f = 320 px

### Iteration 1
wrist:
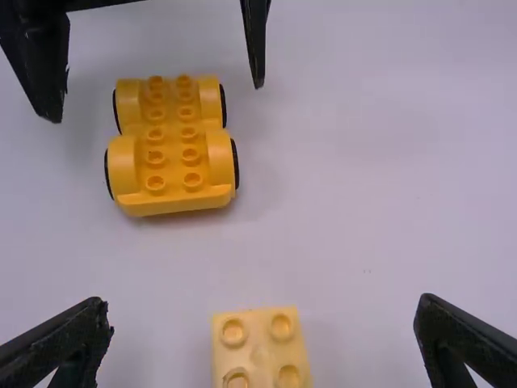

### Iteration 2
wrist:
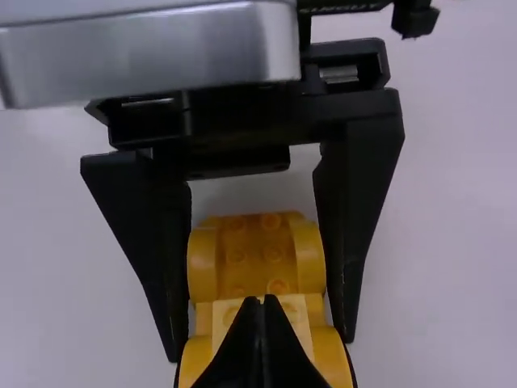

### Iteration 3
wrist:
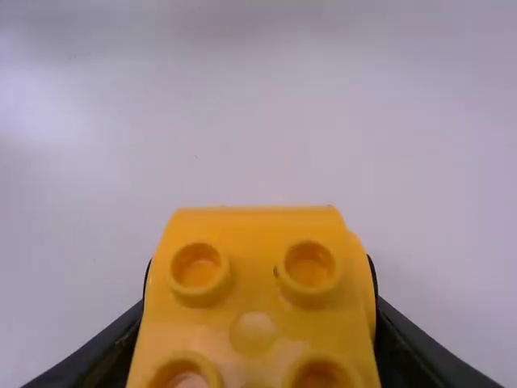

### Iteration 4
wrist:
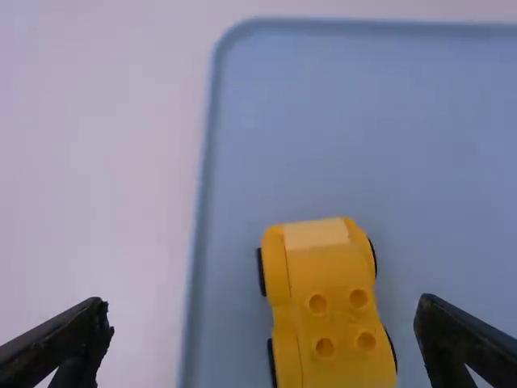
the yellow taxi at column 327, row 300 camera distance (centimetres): 13
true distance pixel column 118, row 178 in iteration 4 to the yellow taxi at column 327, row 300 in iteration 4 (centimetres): 16
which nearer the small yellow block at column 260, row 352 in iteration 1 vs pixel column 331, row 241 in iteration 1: small yellow block at column 260, row 352 in iteration 1
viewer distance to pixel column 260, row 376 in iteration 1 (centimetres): 10
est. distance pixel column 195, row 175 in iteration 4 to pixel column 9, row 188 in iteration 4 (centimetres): 13
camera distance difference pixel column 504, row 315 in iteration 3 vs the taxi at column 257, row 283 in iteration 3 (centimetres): 3
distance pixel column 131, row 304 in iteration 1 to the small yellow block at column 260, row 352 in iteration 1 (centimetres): 6
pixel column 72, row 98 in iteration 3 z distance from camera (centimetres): 19
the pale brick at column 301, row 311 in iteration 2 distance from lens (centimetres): 11
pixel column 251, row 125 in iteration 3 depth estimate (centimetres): 16
